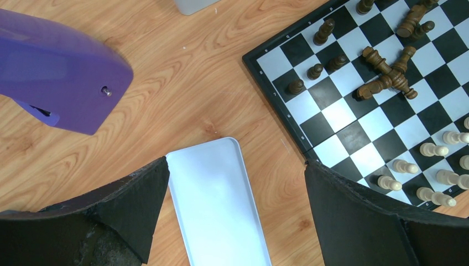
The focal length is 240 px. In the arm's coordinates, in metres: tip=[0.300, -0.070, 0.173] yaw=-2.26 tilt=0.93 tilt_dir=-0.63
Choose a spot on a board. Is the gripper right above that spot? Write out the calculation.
Board: at (352, 133)
Going straight down, the gripper lands at: (246, 153)
Offset right in the picture ≈ 0.130 m
Offset up in the picture ≈ 0.028 m
Picture right, in the arm's axes = (cos(yaw), sin(yaw)) = (cos(-2.26), sin(-2.26)) = (-0.636, -0.772)
Picture up, in the arm's axes = (-sin(yaw), cos(yaw)) = (0.772, -0.636)
Move = offset right × picture right + offset up × picture up = 0.130 × (-0.636, -0.772) + 0.028 × (0.772, -0.636) = (-0.061, -0.118) m
Target = tip + move = (0.300, -0.070) + (-0.061, -0.118) = (0.239, -0.188) m
Length of the move = √((-0.061)² + (-0.118)²) = 0.133 m
Lined up (within 0.02 m)? 0.133 ≥ 0.02, so no
